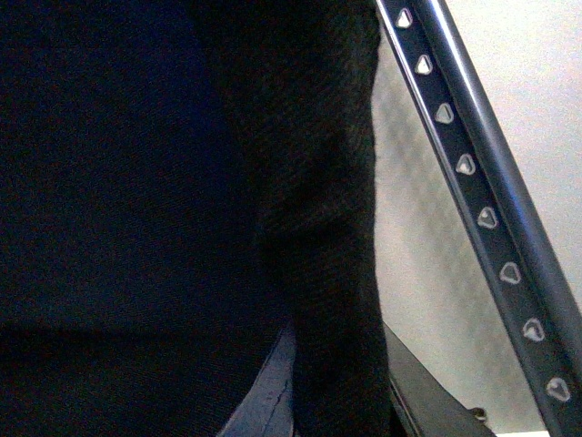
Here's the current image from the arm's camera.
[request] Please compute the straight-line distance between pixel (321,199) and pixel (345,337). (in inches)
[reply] 1.0 in.
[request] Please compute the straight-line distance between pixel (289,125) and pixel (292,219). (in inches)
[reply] 0.7 in.
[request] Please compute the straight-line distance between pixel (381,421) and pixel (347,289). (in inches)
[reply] 1.0 in.
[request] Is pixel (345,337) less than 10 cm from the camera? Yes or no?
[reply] Yes.
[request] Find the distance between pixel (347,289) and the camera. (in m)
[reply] 0.065 m.
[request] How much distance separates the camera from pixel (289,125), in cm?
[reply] 6.4 cm.
